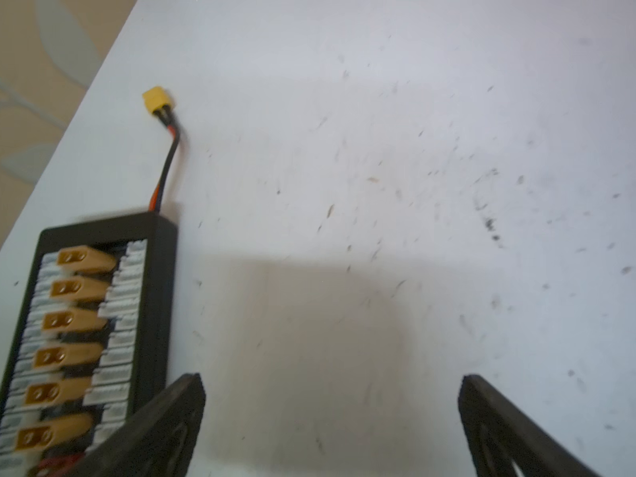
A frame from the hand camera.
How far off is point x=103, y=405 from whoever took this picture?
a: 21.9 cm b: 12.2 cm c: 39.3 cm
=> b
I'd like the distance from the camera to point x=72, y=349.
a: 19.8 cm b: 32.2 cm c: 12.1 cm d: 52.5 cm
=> c
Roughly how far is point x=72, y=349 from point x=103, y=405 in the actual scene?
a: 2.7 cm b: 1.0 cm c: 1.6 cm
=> a
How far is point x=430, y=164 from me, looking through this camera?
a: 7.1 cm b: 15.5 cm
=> b
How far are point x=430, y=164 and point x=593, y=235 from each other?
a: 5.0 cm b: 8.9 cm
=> b
